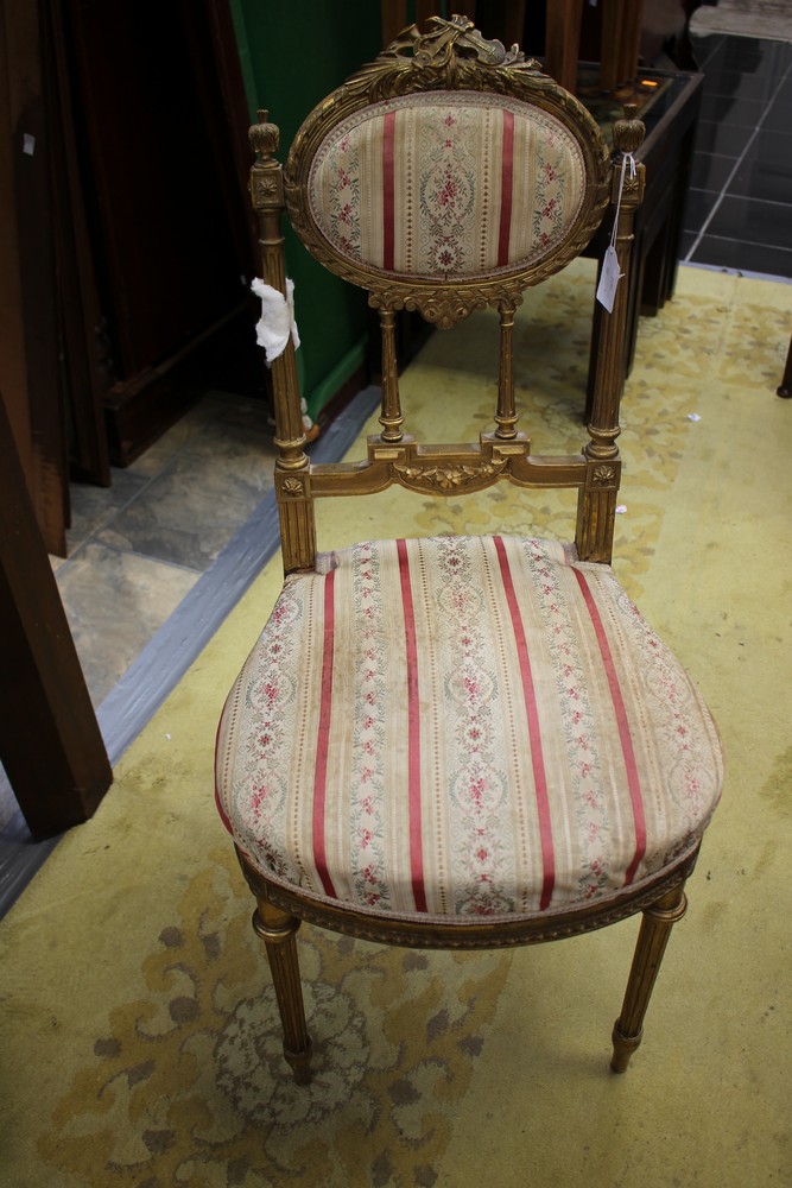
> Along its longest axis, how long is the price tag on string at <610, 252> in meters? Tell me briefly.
0.15 m.
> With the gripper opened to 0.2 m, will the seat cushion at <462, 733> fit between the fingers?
no
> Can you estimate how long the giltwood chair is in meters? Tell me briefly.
Roughly 0.84 m.
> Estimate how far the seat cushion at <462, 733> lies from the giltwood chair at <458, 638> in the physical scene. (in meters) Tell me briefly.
It's about 0.13 m.
